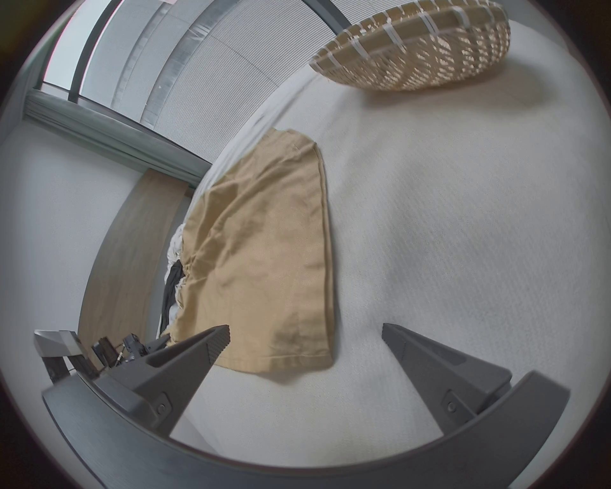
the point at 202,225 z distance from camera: 30 cm.
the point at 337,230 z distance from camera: 13 cm.
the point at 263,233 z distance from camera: 22 cm.
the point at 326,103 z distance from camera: 22 cm.
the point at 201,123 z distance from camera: 89 cm.
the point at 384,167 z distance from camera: 12 cm.
